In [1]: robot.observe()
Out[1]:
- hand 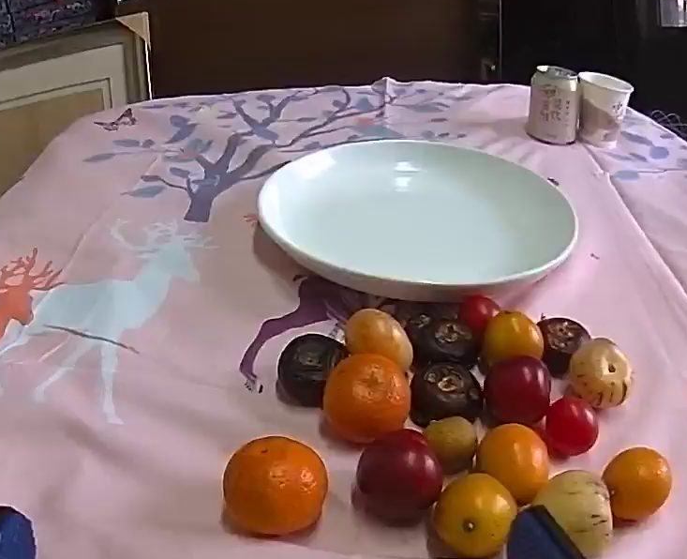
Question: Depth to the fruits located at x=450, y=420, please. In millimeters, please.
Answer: roughly 278 millimeters

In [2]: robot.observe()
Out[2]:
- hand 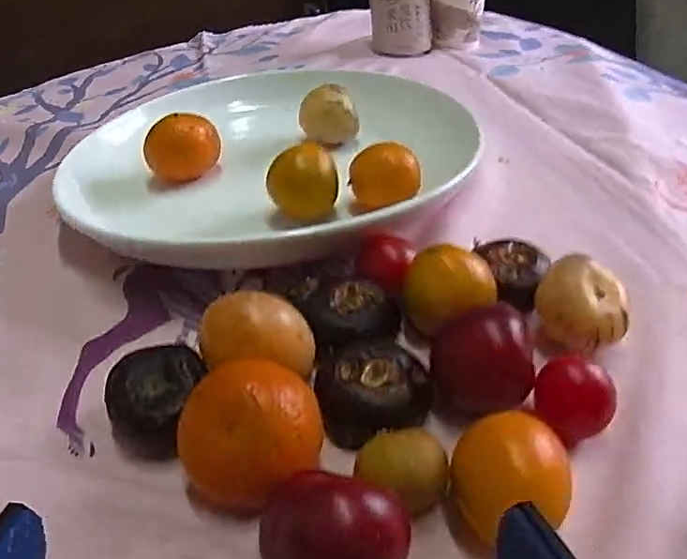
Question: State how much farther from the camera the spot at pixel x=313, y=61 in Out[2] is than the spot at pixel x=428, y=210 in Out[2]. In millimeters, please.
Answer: roughly 317 millimeters

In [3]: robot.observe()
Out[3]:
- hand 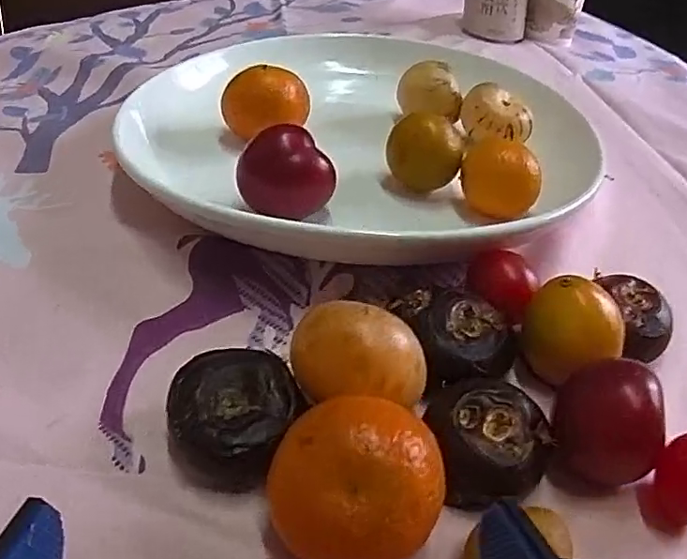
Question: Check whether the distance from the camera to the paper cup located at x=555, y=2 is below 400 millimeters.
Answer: nope

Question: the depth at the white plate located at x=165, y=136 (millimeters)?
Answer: roughly 296 millimeters

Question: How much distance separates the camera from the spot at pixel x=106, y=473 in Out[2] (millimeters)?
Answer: roughly 182 millimeters

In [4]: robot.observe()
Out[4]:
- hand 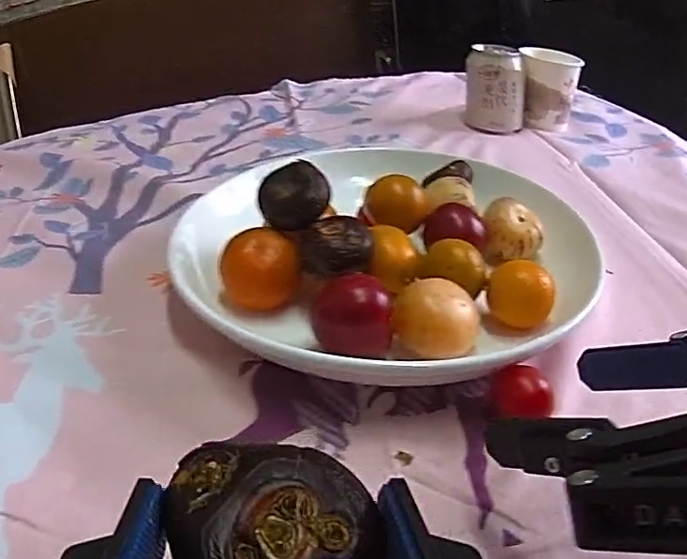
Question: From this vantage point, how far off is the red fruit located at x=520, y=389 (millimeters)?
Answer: roughly 241 millimeters

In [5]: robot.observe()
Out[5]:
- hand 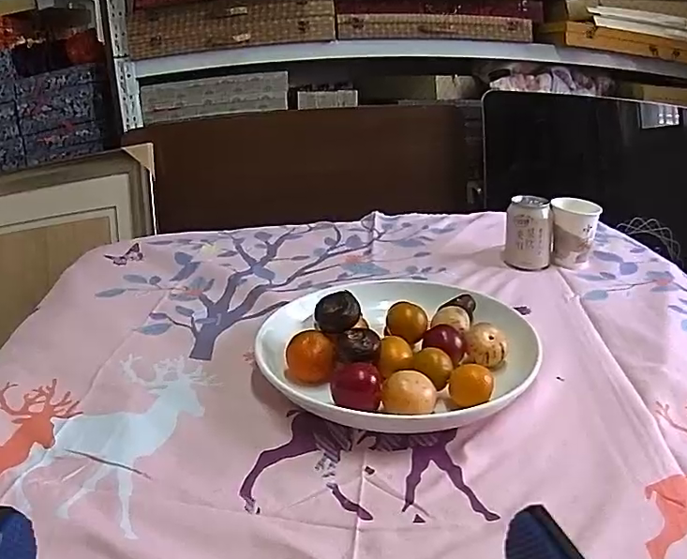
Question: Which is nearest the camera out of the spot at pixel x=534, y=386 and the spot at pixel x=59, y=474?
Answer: the spot at pixel x=59, y=474

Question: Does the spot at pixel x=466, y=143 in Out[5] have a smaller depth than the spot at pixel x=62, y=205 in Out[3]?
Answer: nope

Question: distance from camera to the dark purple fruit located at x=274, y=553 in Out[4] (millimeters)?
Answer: roughly 98 millimeters

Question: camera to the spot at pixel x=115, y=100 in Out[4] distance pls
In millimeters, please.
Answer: roughly 1166 millimeters

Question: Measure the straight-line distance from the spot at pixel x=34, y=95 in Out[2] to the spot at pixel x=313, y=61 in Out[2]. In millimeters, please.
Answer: roughly 334 millimeters

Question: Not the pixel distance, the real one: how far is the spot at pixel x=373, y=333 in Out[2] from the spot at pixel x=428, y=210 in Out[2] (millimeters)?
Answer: roughly 78 millimeters

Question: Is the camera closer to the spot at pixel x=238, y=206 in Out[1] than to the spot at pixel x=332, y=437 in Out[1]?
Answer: nope

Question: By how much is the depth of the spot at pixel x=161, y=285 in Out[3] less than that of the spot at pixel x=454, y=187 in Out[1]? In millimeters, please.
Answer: 308 millimeters

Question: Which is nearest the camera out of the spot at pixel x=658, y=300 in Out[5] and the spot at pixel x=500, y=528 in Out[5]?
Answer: the spot at pixel x=500, y=528 in Out[5]

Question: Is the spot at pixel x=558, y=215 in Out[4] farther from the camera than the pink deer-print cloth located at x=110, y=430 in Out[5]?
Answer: nope

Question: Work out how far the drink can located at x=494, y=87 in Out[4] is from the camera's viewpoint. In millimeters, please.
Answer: roughly 572 millimeters

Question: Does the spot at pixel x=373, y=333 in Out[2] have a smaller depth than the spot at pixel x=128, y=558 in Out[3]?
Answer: nope

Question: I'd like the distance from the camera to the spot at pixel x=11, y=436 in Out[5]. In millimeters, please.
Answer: roughly 419 millimeters

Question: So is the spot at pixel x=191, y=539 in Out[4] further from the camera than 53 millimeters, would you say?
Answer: yep

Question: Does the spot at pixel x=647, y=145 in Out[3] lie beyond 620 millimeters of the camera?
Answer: nope

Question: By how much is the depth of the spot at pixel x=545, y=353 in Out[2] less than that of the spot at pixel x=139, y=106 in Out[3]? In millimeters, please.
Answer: 71 millimeters

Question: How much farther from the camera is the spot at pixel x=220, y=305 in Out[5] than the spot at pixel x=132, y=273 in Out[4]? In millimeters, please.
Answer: 308 millimeters

